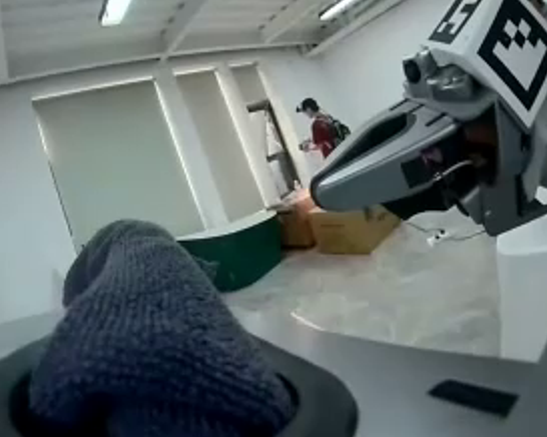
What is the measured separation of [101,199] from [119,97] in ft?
4.00

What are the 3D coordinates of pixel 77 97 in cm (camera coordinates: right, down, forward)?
(-198.6, -125.6, 250.4)

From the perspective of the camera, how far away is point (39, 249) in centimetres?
217.8

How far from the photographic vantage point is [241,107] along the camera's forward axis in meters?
3.99

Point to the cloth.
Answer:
[155,371]

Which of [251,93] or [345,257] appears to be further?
[251,93]

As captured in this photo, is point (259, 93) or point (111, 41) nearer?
point (111, 41)

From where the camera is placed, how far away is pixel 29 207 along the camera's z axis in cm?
211.8

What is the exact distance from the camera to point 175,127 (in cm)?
330.7

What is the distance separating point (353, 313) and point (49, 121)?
10.219 feet

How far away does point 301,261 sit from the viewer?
3.34 metres

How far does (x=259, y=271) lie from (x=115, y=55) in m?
2.74

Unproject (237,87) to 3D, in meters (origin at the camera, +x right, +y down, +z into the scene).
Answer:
(-0.412, -1.799, 3.975)

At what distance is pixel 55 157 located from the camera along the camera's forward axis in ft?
7.68

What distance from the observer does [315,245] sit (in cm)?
354.0

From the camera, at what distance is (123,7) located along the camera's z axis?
1615mm

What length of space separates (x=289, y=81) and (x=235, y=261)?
321.0cm

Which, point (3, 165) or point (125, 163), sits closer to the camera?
point (3, 165)
